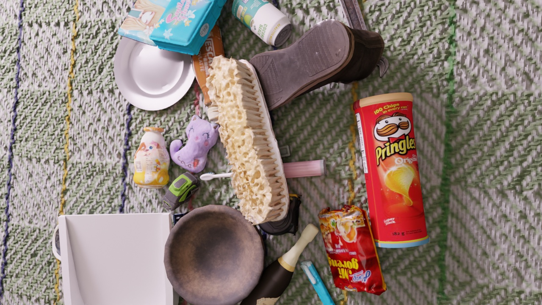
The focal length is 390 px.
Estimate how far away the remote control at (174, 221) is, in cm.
69.5
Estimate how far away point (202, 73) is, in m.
0.645
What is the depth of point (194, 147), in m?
0.673
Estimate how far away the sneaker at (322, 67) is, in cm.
61.7
